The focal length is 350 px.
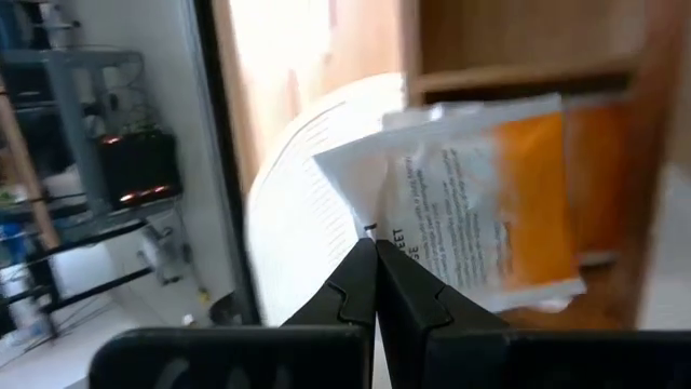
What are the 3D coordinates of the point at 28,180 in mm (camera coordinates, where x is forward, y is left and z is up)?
(2147, 1982, 101)

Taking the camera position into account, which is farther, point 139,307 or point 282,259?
point 139,307

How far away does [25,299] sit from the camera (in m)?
2.407

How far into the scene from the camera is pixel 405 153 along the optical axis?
0.337 feet

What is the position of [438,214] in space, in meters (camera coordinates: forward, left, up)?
(0.106, -0.028, -0.005)

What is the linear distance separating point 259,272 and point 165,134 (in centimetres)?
248.4

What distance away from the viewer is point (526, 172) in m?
0.104

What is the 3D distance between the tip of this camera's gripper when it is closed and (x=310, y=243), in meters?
0.179

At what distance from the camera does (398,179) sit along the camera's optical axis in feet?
0.340

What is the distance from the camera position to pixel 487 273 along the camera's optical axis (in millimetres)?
110

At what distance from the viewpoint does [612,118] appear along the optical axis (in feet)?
0.391

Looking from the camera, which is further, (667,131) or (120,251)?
(120,251)

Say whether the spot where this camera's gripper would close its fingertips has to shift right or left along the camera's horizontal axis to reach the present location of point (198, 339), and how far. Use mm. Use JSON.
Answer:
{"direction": "left", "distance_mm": 25}

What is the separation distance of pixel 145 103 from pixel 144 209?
791 millimetres

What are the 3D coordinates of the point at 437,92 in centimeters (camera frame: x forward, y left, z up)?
(12.8, -3.3, 3.9)

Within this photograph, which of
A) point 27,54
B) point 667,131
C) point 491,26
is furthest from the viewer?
point 27,54

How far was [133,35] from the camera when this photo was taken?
2427mm

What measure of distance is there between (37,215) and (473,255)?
114.78 inches

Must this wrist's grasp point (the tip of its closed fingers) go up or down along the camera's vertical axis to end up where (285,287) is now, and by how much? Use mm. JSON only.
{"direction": "down", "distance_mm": 65}

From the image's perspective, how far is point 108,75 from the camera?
8.162 feet

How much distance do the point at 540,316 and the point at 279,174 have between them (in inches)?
8.55

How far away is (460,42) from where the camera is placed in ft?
0.492

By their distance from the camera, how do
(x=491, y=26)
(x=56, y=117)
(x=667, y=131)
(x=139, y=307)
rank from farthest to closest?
1. (x=139, y=307)
2. (x=56, y=117)
3. (x=491, y=26)
4. (x=667, y=131)

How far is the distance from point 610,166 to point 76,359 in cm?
535.5

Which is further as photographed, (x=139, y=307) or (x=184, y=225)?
(x=139, y=307)

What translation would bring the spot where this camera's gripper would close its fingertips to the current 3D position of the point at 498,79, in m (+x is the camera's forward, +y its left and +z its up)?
(0.012, -0.042, 0.060)

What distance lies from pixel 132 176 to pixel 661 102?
2708 mm
